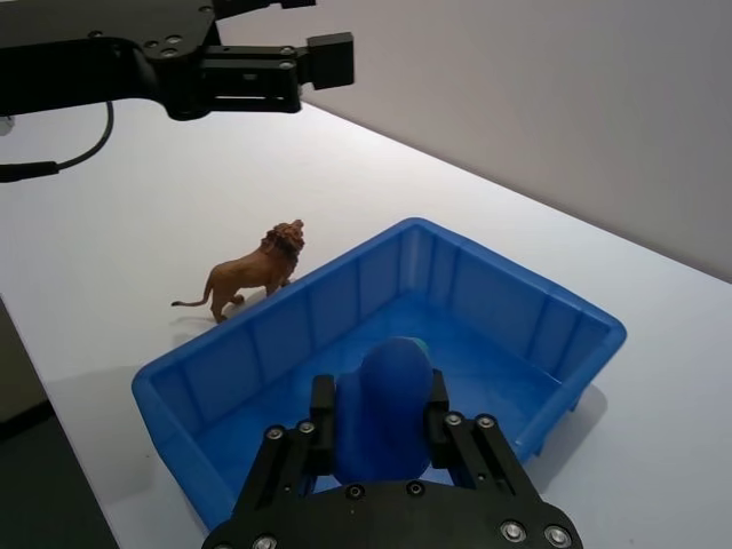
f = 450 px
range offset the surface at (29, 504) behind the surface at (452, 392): 24 in
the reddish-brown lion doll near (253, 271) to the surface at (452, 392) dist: 7 in
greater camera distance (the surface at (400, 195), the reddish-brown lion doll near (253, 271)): the surface at (400, 195)
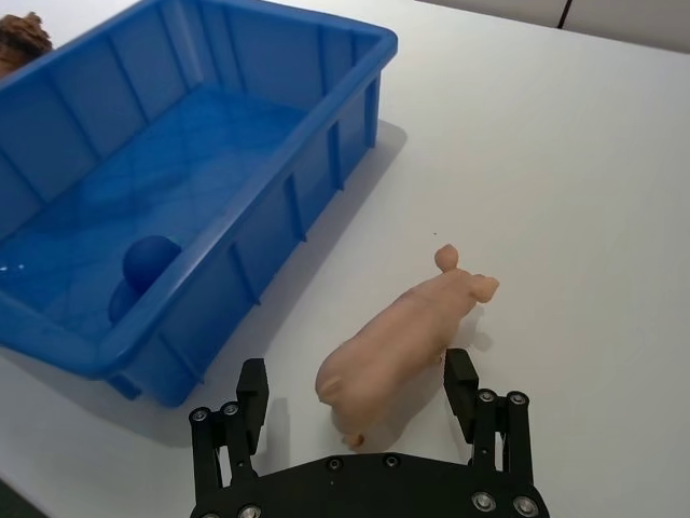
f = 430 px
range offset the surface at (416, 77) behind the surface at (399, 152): 2 in
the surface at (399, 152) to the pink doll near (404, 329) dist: 7 in
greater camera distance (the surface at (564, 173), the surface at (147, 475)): the surface at (564, 173)
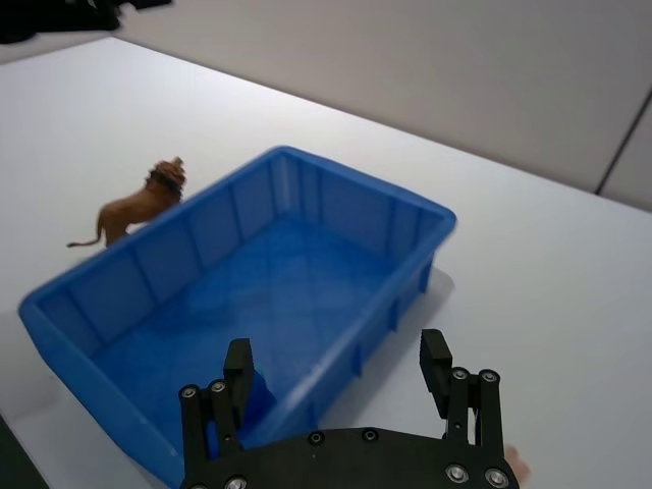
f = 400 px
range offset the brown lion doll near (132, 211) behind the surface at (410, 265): 4 in
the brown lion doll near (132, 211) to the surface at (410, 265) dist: 10 in
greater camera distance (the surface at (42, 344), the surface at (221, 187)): the surface at (221, 187)
